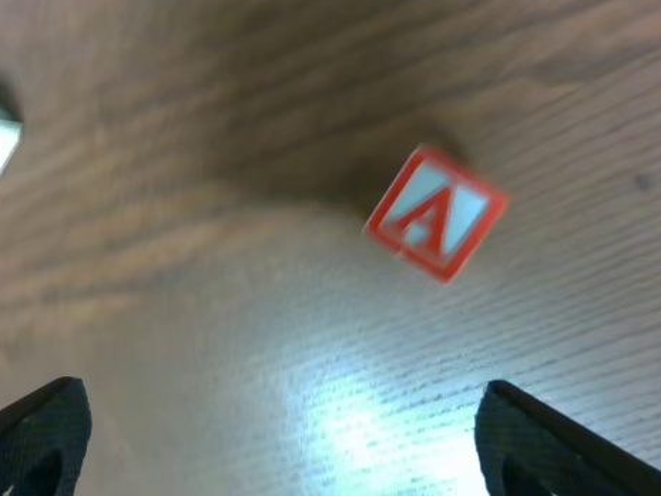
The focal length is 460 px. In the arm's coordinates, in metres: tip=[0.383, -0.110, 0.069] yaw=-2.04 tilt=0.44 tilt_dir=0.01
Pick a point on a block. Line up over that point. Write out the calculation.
Block: at (436, 211)
Spot straight below the gripper: (321, 315)
Gap right in the image ≈ 0.036 m
Gap up in the image ≈ 0.040 m
Image right, in the arm's axes = (cos(yaw), sin(yaw)) = (cos(-2.04), sin(-2.04)) = (-0.452, -0.892)
Image up, in the arm's axes = (-sin(yaw), cos(yaw)) = (0.892, -0.452)
Move = gap right × image right + gap up × image up = 0.036 × (-0.452, -0.892) + 0.040 × (0.892, -0.452) = (0.019, -0.050) m
Target = tip + move = (0.383, -0.110) + (0.019, -0.050) = (0.402, -0.160) m
Distance to move = √(0.019² + (-0.050)²) = 0.053 m
Lined up before the move (within 0.02 m)? 0.053 ≥ 0.02, so no
